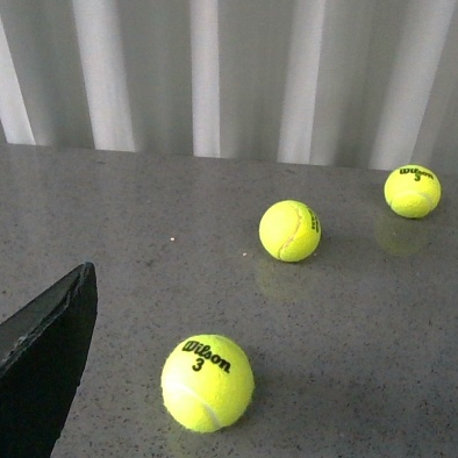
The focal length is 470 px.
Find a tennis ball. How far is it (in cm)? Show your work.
Location: (208, 377)
Edges: (208, 335), (208, 431)
Span in the image = 431 - 335 = 96 px
Real span ~ 6.5 cm
Depth = focal length * real span / span in the image = 470 * 6.5 / 96 = 31.8 cm
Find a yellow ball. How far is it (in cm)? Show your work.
Location: (412, 185)
Edges: (385, 191), (441, 191)
Span in the image = 441 - 385 = 56 px
Real span ~ 6.7 cm
Depth = focal length * real span / span in the image = 470 * 6.7 / 56 = 56.2 cm
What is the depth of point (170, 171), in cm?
68.1
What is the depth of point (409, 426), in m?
0.358
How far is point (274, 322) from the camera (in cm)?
44.0
